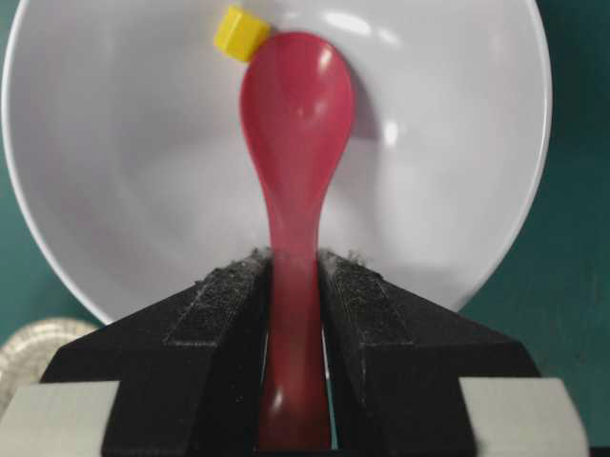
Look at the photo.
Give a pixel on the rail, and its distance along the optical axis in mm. Not in the image
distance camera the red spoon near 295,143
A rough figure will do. About 182 millimetres
